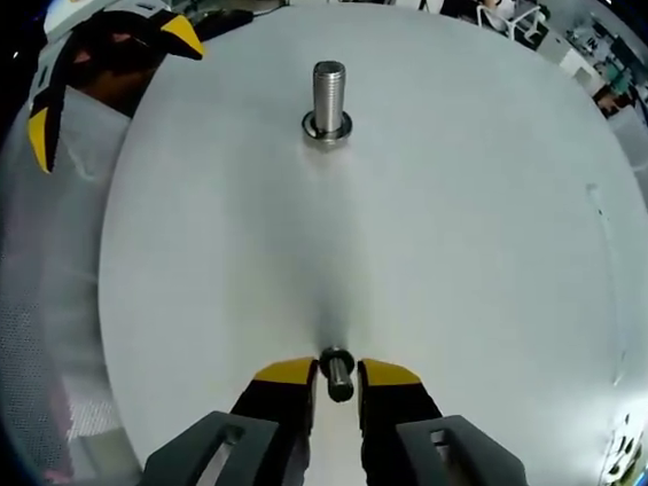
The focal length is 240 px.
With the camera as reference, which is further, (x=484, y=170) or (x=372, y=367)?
(x=484, y=170)

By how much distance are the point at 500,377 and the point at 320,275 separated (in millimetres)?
150

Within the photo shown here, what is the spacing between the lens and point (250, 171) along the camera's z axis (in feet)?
0.543

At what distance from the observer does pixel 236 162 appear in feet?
0.553

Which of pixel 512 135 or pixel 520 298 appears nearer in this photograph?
pixel 520 298

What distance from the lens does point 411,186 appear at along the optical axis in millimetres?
161

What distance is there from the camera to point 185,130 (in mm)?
184

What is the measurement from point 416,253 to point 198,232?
5.75 inches

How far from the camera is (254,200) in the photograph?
15.9cm

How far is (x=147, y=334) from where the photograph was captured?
0.434ft

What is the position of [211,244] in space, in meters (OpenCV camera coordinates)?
(-0.075, 0.001, 0.150)

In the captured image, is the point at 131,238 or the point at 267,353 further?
the point at 131,238

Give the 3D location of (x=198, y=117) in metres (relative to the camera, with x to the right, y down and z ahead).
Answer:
(-0.118, -0.121, 0.187)

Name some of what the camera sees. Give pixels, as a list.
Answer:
- small bolt (337, 374)

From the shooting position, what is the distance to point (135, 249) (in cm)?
15.1

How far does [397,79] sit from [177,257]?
0.254 metres

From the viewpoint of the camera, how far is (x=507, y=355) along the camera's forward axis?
0.124 m

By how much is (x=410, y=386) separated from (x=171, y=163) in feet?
0.742
